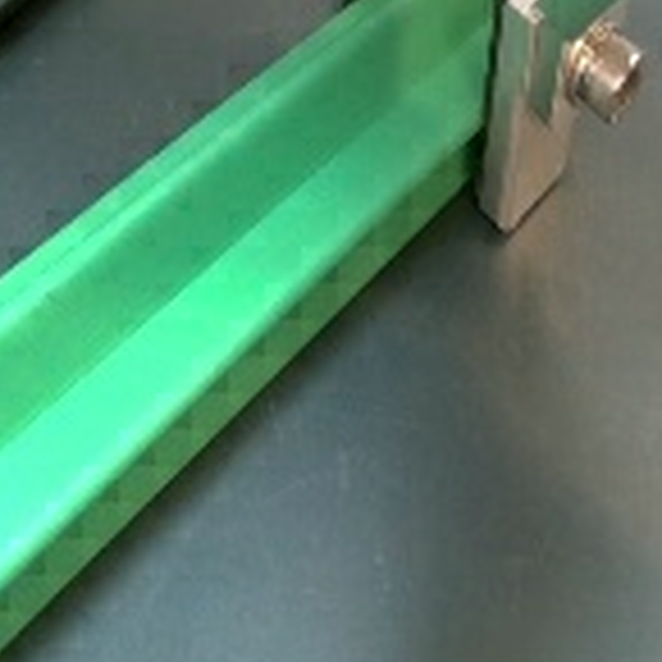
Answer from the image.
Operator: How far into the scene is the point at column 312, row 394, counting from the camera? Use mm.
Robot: Estimated at 126 millimeters.
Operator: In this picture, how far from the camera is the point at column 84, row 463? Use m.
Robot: Maybe 0.113 meters.
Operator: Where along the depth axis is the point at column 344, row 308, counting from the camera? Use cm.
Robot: That's 13.3 centimeters.
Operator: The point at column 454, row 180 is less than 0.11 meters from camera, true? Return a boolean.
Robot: false
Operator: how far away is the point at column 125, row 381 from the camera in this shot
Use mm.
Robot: Roughly 118 millimeters.
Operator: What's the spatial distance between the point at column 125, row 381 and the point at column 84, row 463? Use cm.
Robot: Roughly 1.1 centimeters in a straight line.
